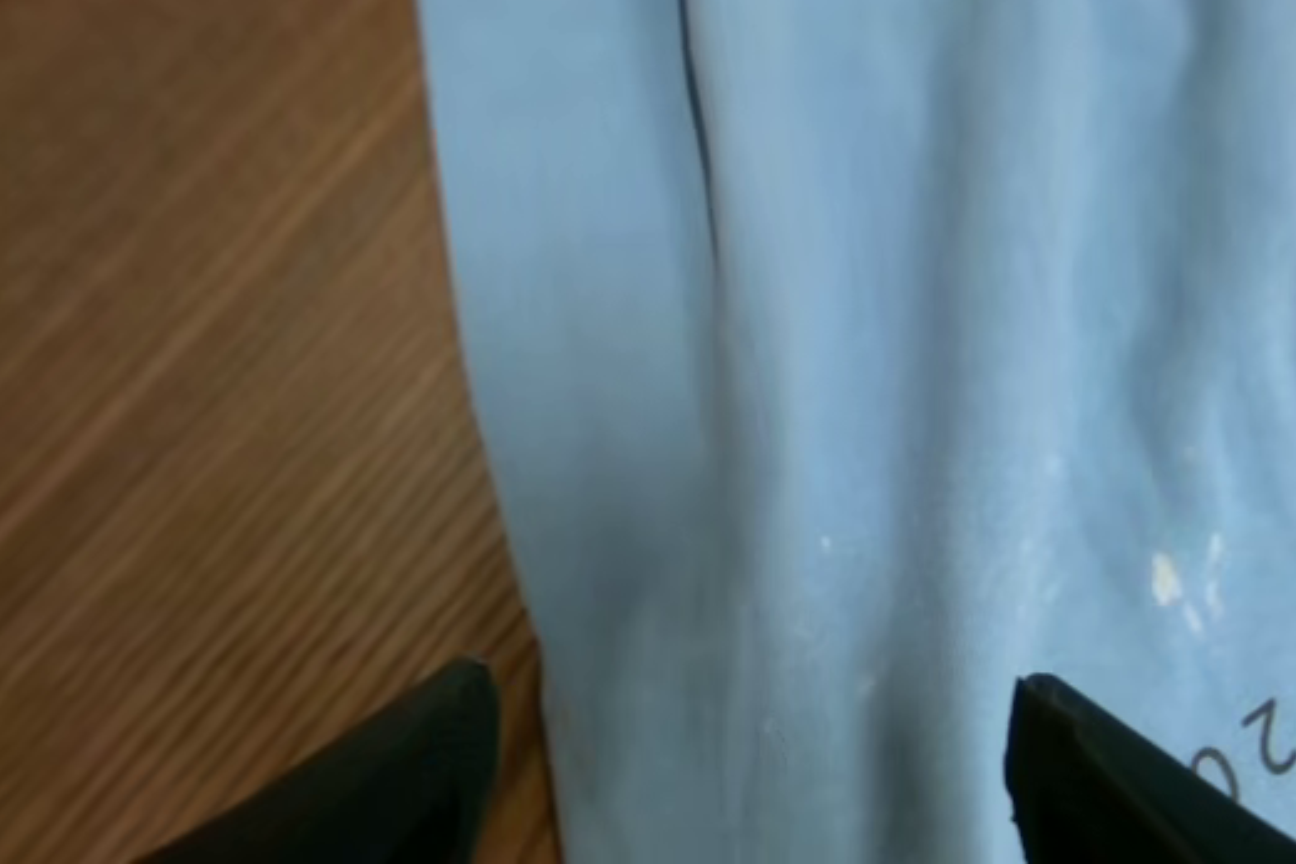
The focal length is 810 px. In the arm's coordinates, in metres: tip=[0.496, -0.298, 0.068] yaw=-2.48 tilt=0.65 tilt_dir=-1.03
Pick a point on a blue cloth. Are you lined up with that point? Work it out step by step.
Blue cloth: at (1006, 279)
Where the gripper would land if lowered vertically: (721, 650)
Gap right in the picture ≈ 0.063 m
Gap up in the picture ≈ 0.080 m
Picture right, in the arm's axes = (cos(yaw), sin(yaw)) = (cos(-2.48), sin(-2.48)) = (-0.789, -0.614)
Picture up, in the arm's axes = (-sin(yaw), cos(yaw)) = (0.614, -0.789)
Move = gap right · picture right + gap up · picture up = 0.063 · (-0.789, -0.614) + 0.080 · (0.614, -0.789) = (-0.001, -0.102) m
Goal = tip + move = (0.496, -0.298) + (-0.001, -0.102) = (0.495, -0.400) m
Length of the move = √((-0.001)² + (-0.102)²) = 0.102 m
Lined up (within 0.02 m)? 0.102 ≥ 0.02, so no
